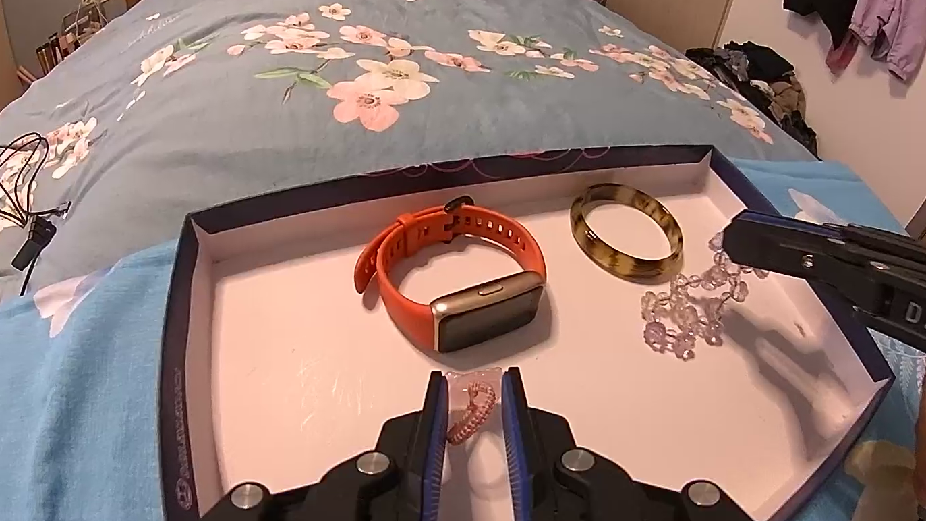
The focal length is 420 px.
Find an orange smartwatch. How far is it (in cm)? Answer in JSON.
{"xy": [465, 318], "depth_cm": 14.1}
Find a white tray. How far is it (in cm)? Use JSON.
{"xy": [285, 370], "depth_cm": 14.0}
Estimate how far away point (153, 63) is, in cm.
46.2
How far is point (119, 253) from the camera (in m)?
0.24
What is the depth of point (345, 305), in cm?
16.1
